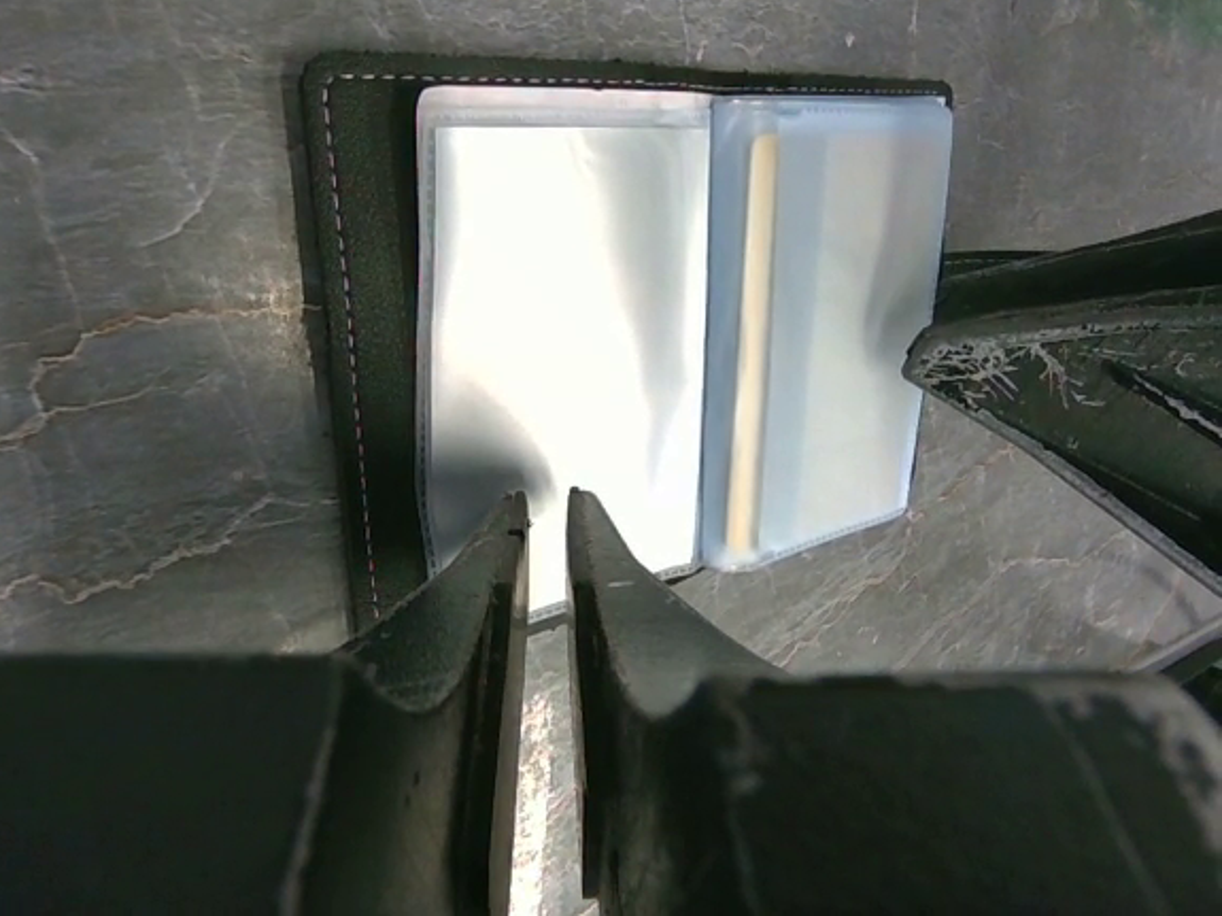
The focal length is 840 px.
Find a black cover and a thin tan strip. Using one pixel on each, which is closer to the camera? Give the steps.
Black cover: pixel (355, 321), depth ≈ 12.7 cm
Thin tan strip: pixel (755, 343), depth ≈ 16.4 cm
Comparison: 12.7 < 16.4
Closer: black cover
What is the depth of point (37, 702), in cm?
3.3
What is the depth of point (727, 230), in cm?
15.6
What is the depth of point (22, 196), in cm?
10.3
